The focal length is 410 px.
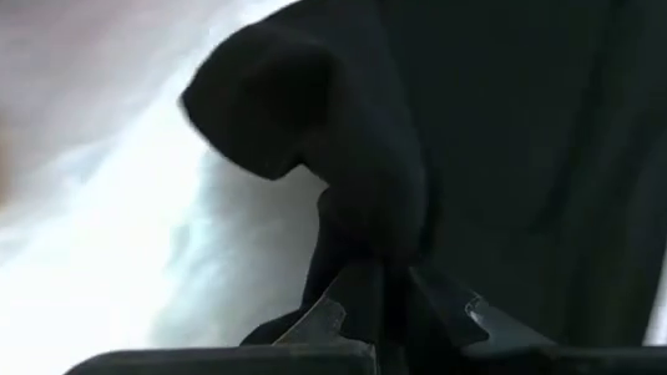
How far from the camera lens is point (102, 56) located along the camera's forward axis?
256mm

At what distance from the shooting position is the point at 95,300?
23.8 centimetres

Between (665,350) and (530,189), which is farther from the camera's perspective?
(530,189)

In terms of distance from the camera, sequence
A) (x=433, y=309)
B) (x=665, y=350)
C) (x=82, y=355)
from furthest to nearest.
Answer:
(x=82, y=355) > (x=433, y=309) > (x=665, y=350)

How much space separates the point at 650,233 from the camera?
0.290 metres

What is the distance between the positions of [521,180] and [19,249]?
0.311m

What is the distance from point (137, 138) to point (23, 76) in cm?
6.9

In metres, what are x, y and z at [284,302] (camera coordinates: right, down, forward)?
(-0.032, 0.077, 0.271)

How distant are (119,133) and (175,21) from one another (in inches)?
3.29

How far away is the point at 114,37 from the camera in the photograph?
25.9 centimetres

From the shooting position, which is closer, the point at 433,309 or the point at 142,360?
the point at 142,360

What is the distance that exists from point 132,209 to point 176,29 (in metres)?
0.122

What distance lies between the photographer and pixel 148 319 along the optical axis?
0.802 ft

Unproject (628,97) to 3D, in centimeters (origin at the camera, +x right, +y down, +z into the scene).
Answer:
(22.2, -6.7, 29.1)

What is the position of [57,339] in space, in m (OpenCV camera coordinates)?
(-0.154, 0.085, 0.230)

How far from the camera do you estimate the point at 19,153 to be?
0.237m

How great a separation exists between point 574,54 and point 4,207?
14.81 inches

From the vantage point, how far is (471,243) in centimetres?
26.7

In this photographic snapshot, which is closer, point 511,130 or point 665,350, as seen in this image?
point 665,350

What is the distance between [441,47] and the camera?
0.855 ft

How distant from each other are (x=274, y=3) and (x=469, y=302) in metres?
0.282

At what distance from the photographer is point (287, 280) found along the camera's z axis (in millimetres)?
273

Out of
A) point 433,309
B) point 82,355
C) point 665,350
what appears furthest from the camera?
point 82,355
